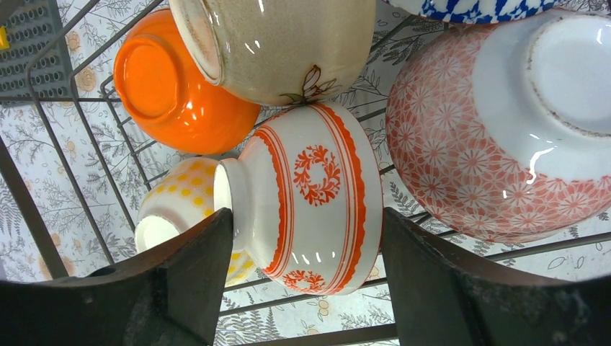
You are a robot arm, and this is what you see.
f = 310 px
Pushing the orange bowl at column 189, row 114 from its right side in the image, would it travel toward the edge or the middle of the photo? The edge.
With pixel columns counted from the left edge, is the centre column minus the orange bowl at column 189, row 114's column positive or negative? Positive.
